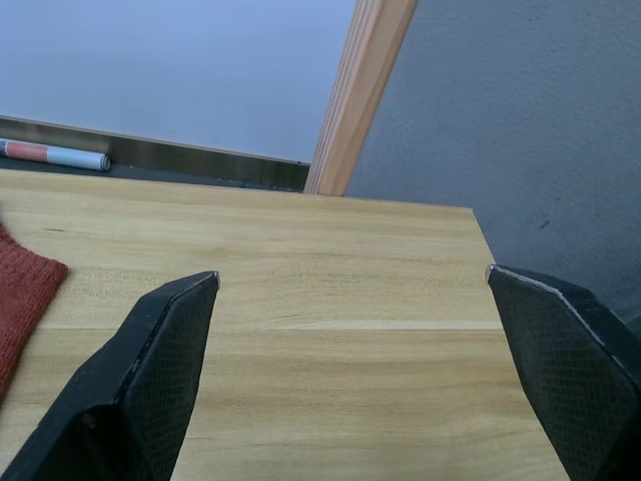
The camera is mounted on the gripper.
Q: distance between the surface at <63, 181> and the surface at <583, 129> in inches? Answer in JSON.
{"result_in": 25.6}

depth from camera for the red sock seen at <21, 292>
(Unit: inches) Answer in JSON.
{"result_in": 7.1}

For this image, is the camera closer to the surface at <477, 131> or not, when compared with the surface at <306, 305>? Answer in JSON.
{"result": false}

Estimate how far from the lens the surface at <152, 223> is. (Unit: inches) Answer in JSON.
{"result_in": 8.9}

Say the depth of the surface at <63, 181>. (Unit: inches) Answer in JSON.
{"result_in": 9.2}

